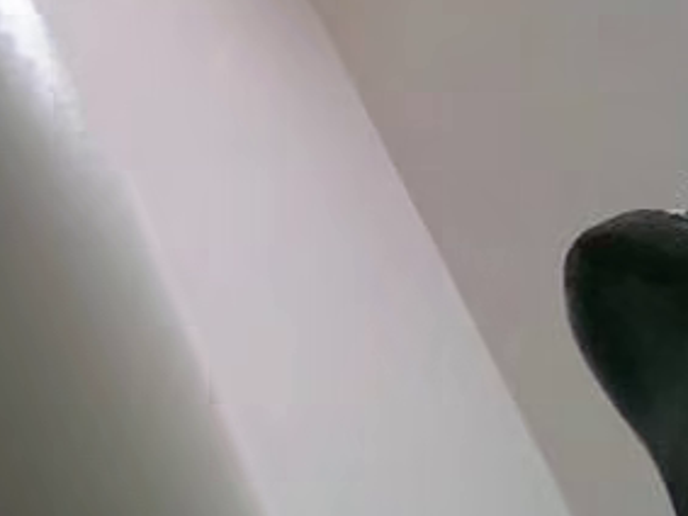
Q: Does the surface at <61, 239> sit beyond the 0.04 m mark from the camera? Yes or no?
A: yes
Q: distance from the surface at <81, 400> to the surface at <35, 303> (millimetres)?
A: 7 mm
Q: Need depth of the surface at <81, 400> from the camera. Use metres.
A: 0.063 m
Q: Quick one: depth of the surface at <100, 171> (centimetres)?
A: 6.7 cm
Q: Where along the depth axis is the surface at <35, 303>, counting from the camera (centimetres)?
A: 6.2 cm
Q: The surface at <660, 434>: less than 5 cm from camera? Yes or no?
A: no
